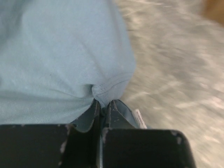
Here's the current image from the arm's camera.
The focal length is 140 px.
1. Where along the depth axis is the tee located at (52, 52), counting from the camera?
21.7 centimetres.
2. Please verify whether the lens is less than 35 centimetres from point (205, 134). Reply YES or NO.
YES.
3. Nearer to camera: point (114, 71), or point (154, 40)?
Point (114, 71).
